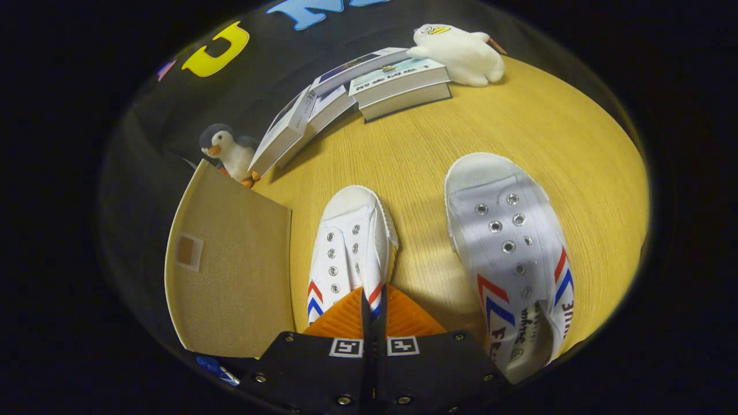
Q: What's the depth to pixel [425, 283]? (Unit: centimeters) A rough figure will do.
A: 16
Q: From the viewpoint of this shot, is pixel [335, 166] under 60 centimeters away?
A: Yes
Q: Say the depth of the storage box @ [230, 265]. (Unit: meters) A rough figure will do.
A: 0.16
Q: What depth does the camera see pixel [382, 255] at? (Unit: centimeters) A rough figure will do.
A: 14
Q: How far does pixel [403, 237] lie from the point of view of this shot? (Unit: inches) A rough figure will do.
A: 7
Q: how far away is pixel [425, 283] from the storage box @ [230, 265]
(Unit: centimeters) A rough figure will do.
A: 21
